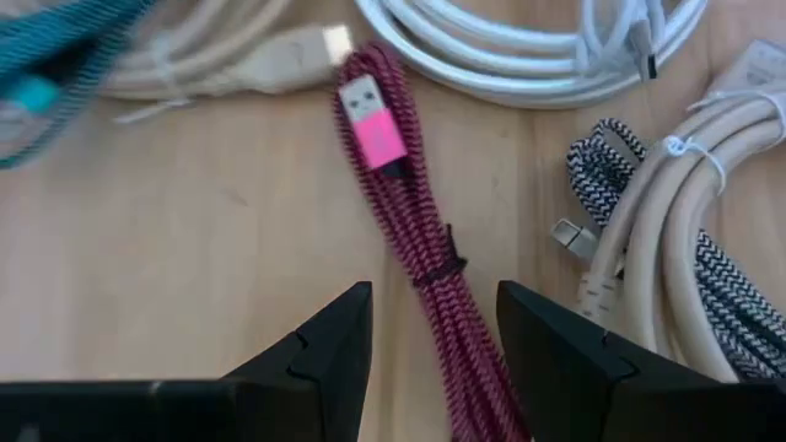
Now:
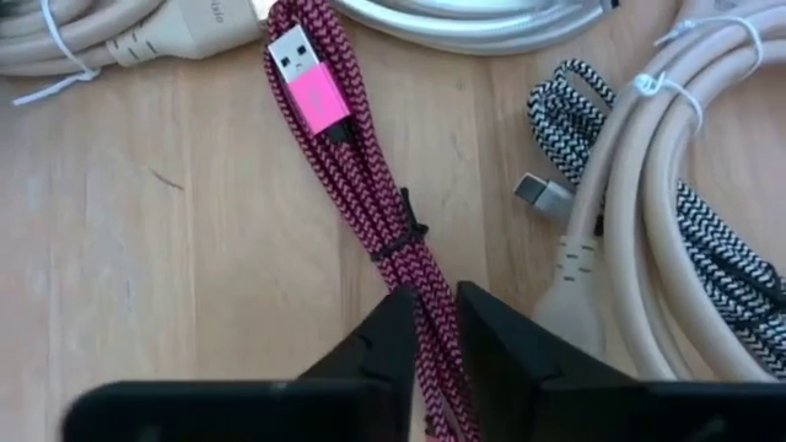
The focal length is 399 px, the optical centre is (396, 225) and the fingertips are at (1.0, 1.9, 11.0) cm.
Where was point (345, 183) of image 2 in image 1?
[395, 214]
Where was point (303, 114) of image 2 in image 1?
[364, 150]
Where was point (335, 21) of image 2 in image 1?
[402, 73]
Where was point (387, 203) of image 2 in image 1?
[432, 235]
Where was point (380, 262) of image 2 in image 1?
[420, 288]
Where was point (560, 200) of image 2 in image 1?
[589, 243]
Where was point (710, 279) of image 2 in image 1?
[734, 333]
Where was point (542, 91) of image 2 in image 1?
[581, 146]
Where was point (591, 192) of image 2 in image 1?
[614, 238]
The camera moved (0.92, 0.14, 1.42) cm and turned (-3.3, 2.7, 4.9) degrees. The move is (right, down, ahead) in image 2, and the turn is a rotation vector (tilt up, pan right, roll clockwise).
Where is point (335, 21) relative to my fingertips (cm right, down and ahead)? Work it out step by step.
Match in image 1: (402, 73)
Lens distortion: small
With the camera's turn undone = (402, 73) rotated by (3.3, -2.7, -4.9) degrees = (369, 47)
Parallax in x = 369 - 335 = 34 px
Pixels from centre = 369 - 396 = -27 px
Depth = (focal length · move right - pixels from centre · move ahead) / parallax = (399 · 0.92 - (-27) · 1.42) / 34 = (367.08 - (-38.34)) / 34 = 405.42 / 34 = 11.9 cm
Right of the camera = (x - centre x) · depth / focal length = (335 - 396) · 11.9 / 399 = -1.8 cm
Down from the camera = (y - centre y) · depth / focal length = (21 - 225) · 11.9 / 399 = -6.1 cm
Offset = (right, down, depth) - fingertips = (-1.8, -6.1, 11.9) - (1.0, 1.9, 11.0) = (-2.8, -8.0, 0.9) cm
Between the fingers? no
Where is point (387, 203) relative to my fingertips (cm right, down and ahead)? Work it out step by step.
Match in image 1: (432, 235)
Lens distortion: small
With the camera's turn undone = (432, 235) rotated by (3.3, -2.7, -4.9) degrees = (413, 210)
Parallax in x = 413 - 387 = 26 px
Pixels from centre = 413 - 396 = 17 px
Depth = (focal length · move right - pixels from centre · move ahead) / parallax = (399 · 0.92 - 17 · 1.42) / 26 = (367.08 - 24.14) / 26 = 342.94 / 26 = 13.2 cm
Right of the camera = (x - centre x) · depth / focal length = (387 - 396) · 13.2 / 399 = -0.3 cm
Down from the camera = (y - centre y) · depth / focal length = (203 - 225) · 13.2 / 399 = -0.7 cm
Offset = (right, down, depth) - fingertips = (-0.3, -0.7, 13.2) - (1.0, 1.9, 11.0) = (-1.3, -2.6, 2.2) cm
Between the fingers? no
